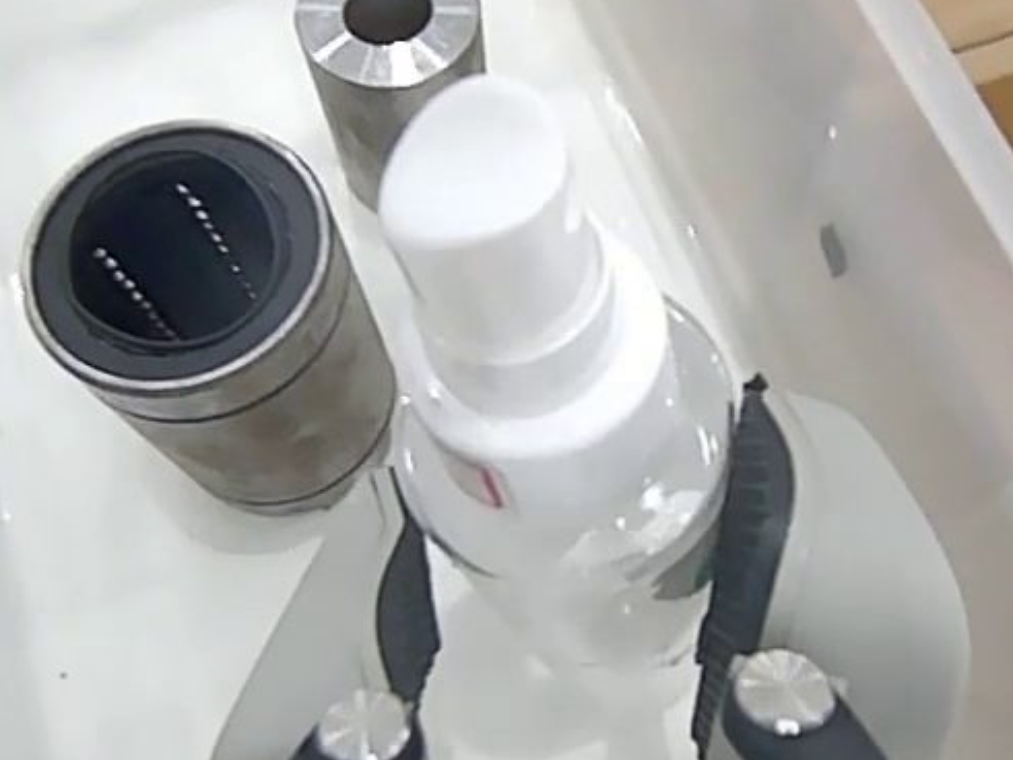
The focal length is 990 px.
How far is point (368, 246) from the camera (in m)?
0.234
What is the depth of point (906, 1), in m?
0.145
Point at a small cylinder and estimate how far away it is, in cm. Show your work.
Location: (388, 17)
Edges: (316, 91), (481, 32)
Size in the image = sqrt((481 - 316)^2 + (91 - 32)^2) = 175 px
Physical size: about 3.5 cm
Depth = focal length * physical size / size in the image = 990 * 3.5 / 175 = 19.8 cm
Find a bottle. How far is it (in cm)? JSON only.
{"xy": [489, 230], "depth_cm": 7.7}
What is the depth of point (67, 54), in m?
0.250
